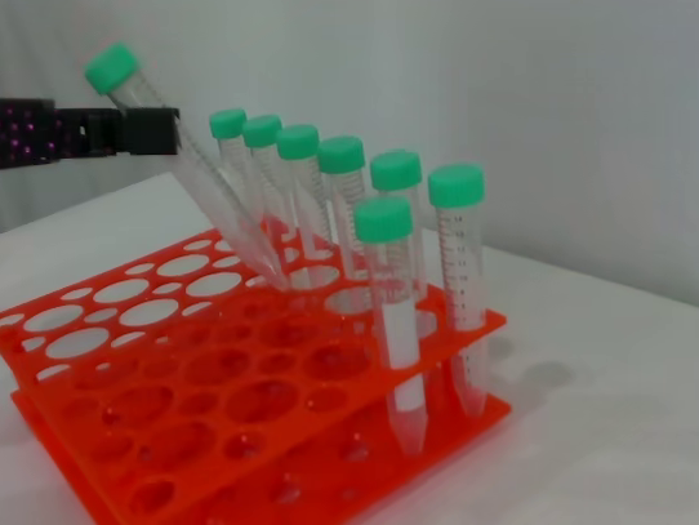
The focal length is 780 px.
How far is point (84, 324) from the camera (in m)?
0.377
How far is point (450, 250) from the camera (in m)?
0.305
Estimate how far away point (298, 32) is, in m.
0.573
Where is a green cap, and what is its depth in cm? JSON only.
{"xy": [106, 72], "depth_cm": 28.9}
